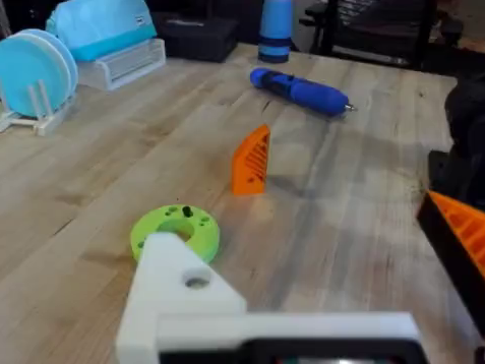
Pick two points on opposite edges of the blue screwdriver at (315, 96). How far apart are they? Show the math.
Real size ≈ 20.9 cm
Edges: (252, 73), (354, 110)
Size in pixels = √((354 − 252)² + (110 − 73)²) = 109 px
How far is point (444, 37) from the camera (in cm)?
171.7
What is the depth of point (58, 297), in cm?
32.8
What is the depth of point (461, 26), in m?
1.676
